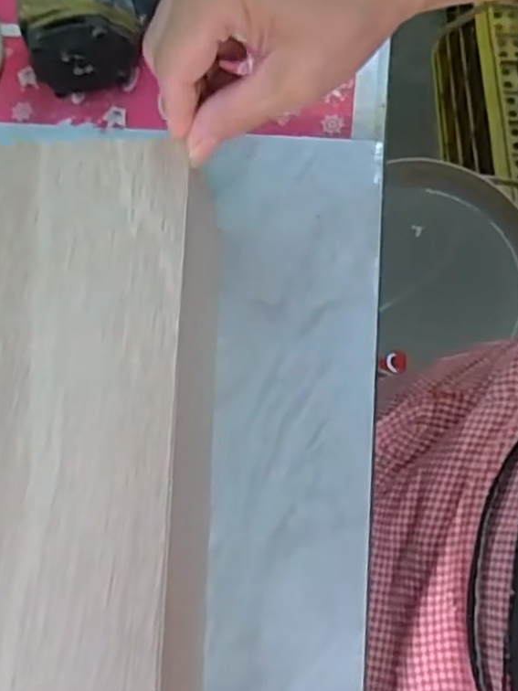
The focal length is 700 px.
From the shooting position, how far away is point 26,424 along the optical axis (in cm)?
28.4

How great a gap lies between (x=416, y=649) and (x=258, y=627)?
0.092m

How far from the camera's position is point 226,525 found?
0.350 metres

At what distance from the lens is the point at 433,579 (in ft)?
1.220

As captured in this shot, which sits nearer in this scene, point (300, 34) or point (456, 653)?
point (300, 34)

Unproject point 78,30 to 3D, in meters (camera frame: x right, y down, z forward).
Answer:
(-0.103, -0.180, 0.397)

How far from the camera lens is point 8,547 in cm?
27.2

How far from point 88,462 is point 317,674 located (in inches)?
5.78

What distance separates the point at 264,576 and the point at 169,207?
6.93 inches

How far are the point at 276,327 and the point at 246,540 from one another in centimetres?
10.8

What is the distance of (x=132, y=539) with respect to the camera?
0.266 metres

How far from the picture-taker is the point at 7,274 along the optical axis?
0.982 ft

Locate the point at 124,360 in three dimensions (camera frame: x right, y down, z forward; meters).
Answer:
(-0.052, 0.005, 0.285)

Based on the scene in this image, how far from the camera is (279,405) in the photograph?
1.204ft

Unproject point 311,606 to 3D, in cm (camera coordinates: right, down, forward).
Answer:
(2.5, 11.9, 33.7)

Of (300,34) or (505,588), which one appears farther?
(505,588)

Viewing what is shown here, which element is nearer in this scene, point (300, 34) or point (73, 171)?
point (300, 34)

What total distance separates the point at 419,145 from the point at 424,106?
0.069 meters

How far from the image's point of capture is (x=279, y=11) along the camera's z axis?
0.853ft

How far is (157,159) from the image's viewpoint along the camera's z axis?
31.6 centimetres

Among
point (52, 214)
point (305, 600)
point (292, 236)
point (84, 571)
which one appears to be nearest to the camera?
point (84, 571)

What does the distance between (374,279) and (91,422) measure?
7.00 inches

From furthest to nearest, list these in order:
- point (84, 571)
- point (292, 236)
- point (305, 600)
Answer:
point (292, 236), point (305, 600), point (84, 571)
